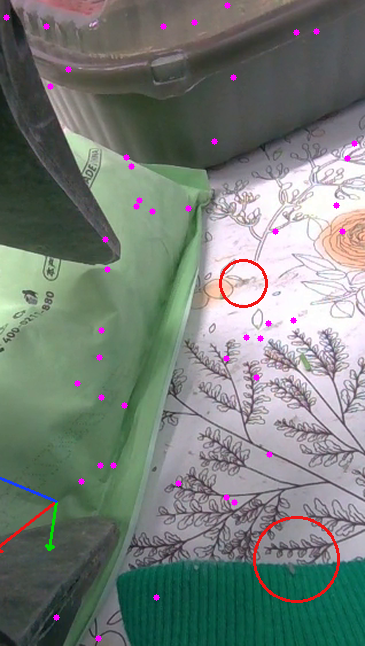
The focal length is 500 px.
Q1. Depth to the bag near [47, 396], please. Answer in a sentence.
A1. I'd estimate 14.2 cm.

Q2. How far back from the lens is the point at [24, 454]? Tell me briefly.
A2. 13.5 cm from the camera.

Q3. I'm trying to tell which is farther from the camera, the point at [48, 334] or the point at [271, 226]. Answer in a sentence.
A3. It's the point at [271, 226].

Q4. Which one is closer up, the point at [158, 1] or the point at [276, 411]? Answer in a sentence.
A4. The point at [276, 411] is closer.

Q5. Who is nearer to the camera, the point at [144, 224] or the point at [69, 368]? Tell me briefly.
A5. Should be the point at [69, 368].

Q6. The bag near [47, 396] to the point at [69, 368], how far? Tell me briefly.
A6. Just about 1.2 cm.

